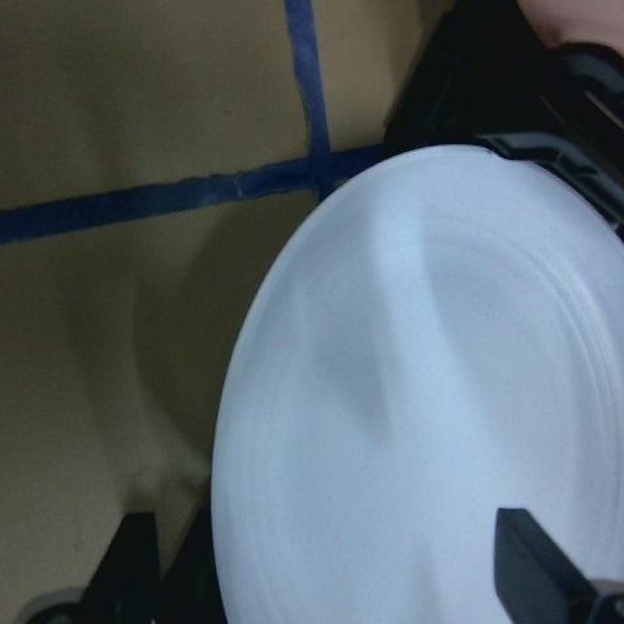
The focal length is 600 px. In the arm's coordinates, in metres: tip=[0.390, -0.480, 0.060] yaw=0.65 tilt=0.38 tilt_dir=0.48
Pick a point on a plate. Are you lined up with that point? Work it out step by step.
Plate: at (451, 356)
Spot straight below the gripper: (287, 491)
Offset right in the picture ~ 0.068 m
Offset up in the picture ~ 0.031 m
Picture right, in the arm's axes = (cos(yaw), sin(yaw)) = (cos(0.65), sin(0.65)) = (0.796, 0.605)
Picture up, in the arm's axes = (-sin(yaw), cos(yaw)) = (-0.605, 0.796)
Move = offset right * picture right + offset up * picture up = 0.068 * (0.796, 0.605) + 0.031 * (-0.605, 0.796) = (0.035, 0.066) m
Goal = tip + move = (0.390, -0.480) + (0.035, 0.066) = (0.425, -0.414) m
Distance to move = sqrt(0.035**2 + 0.066**2) = 0.075 m
Lined up (within 0.02 m)? 0.075 >= 0.02, so no
